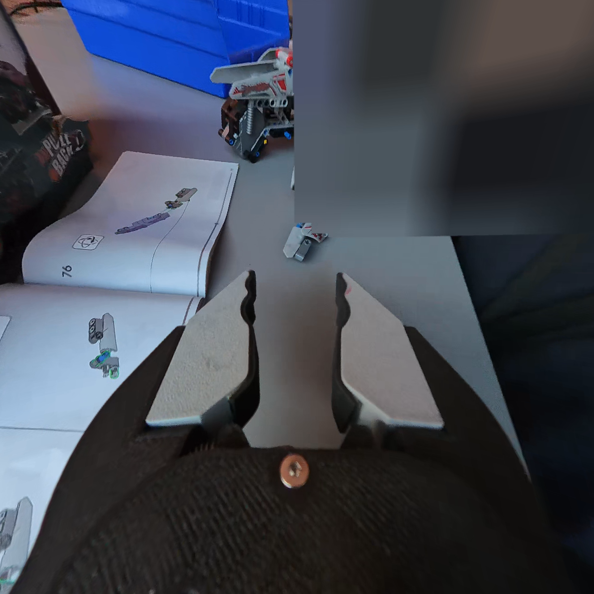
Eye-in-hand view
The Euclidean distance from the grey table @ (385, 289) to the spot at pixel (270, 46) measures 18.3 inches.
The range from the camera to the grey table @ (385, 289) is 8.8 inches.
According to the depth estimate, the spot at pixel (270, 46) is 16.2 inches from the camera.
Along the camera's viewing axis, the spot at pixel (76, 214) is 8.6 inches out.
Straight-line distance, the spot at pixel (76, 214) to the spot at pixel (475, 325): 14.1 inches.
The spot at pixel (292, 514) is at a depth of 1.7 inches.
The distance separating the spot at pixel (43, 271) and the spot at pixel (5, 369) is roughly 2.8 inches.
